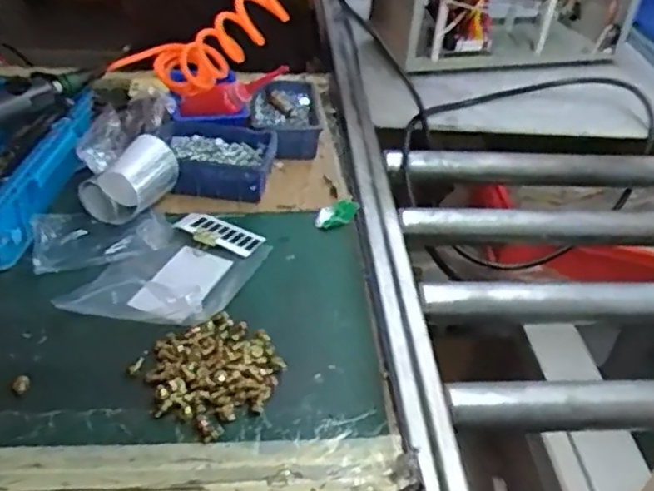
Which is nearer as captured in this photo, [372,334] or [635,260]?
[372,334]

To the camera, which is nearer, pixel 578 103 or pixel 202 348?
pixel 202 348

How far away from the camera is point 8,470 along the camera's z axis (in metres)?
0.519

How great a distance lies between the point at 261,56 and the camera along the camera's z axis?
975mm

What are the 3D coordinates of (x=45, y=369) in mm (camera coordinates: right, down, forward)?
(-253, 111, 598)

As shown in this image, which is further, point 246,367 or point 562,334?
point 562,334

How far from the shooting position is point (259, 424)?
1.838 ft

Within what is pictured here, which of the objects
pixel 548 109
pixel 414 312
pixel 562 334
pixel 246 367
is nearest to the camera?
pixel 246 367

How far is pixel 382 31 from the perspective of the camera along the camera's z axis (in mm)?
1217

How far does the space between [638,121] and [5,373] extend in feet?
3.275

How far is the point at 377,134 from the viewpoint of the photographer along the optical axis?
1.038 metres

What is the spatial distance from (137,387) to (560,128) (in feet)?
2.654

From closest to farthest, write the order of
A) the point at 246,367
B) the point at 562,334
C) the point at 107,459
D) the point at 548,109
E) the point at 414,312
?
the point at 107,459 → the point at 246,367 → the point at 414,312 → the point at 562,334 → the point at 548,109

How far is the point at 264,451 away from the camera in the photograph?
1.779ft

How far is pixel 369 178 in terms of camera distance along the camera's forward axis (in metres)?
0.916

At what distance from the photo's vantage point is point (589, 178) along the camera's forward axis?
1.047 m

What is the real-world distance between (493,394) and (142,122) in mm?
568

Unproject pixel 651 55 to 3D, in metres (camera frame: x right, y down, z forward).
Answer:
(0.617, -0.361, 1.262)

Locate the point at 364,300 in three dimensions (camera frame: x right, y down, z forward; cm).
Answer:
(3.8, 5.6, 68.8)

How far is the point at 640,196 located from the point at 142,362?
967mm

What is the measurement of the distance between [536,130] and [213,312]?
0.682 m

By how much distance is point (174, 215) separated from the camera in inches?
31.08

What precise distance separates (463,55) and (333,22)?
34.9cm
